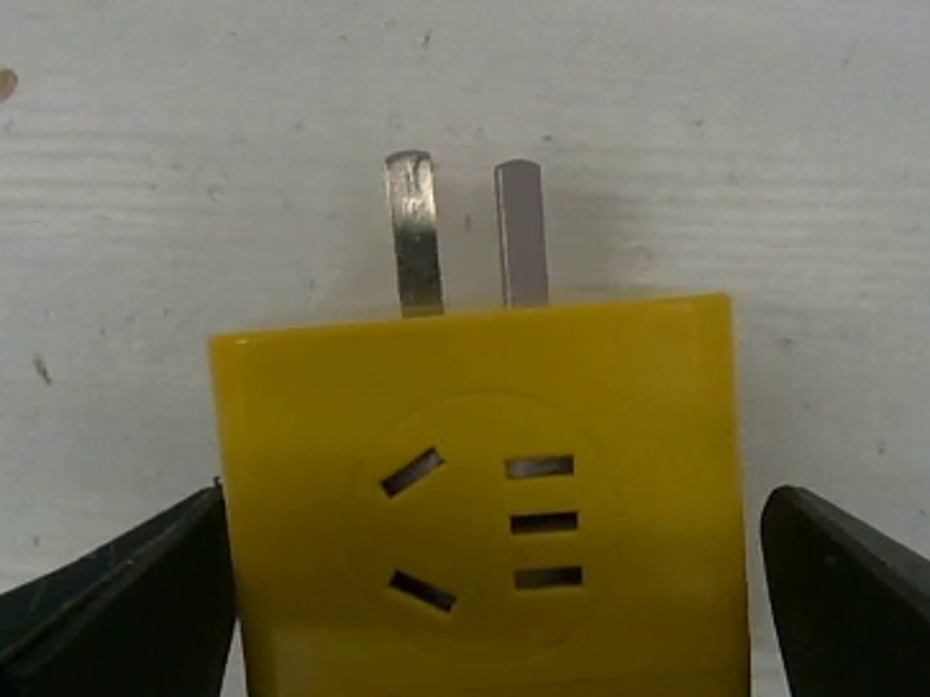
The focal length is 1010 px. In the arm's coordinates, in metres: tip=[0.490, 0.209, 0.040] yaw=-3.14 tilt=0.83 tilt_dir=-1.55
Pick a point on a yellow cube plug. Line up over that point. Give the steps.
Yellow cube plug: pixel (488, 503)
Where the gripper would land: (503, 513)
Gap right in the picture: about 0.000 m
Gap up in the picture: about 0.008 m
Picture right, in the arm's axes = (cos(yaw), sin(yaw)) = (cos(-3.14), sin(-3.14)) = (-1.000, -0.002)
Picture up, in the arm's axes = (-sin(yaw), cos(yaw)) = (0.002, -1.000)
Move = gap right * picture right + gap up * picture up = 0.000 * (-1.000, -0.002) + 0.008 * (0.002, -1.000) = (0.000, -0.008) m
Goal = tip + move = (0.490, 0.209) + (0.000, -0.008) = (0.490, 0.201) m
Distance to move = sqrt(0.000^2 + (-0.008)^2) = 0.008 m
Lined up before moving (within 0.02 m)? 0.008 < 0.02, so yes
